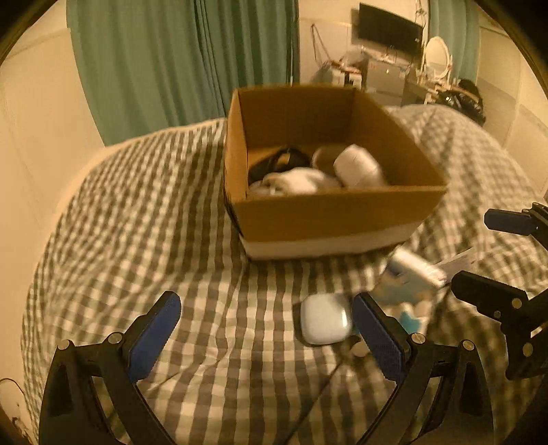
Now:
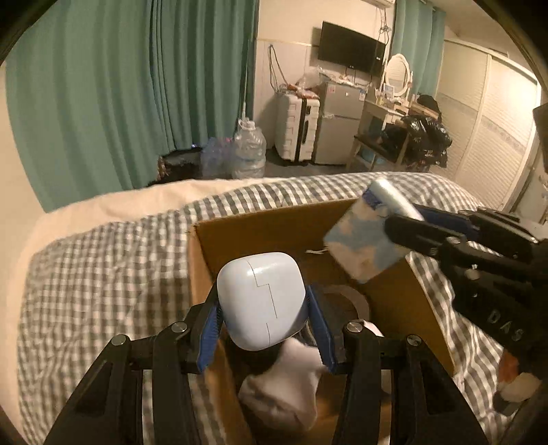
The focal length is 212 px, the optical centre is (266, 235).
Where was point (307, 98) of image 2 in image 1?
[350, 73]
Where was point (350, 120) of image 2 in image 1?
[392, 97]
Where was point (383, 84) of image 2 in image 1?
[424, 65]
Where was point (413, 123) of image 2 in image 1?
[447, 98]
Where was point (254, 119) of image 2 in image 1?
hidden
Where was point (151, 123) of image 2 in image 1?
[202, 92]
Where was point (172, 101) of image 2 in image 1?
[222, 74]
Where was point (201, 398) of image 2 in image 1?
[218, 217]
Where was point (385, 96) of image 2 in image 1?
[426, 76]
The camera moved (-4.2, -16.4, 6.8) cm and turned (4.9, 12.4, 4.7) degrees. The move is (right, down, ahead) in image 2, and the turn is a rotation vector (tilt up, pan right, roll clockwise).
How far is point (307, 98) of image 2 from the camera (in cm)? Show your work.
Match in image 1: (350, 73)
Lens distortion: too large to triangulate
Depth ≈ 135.2 cm
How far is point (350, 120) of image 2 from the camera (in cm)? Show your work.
Match in image 1: (392, 97)
Lens distortion: too large to triangulate
Depth ≈ 154.4 cm
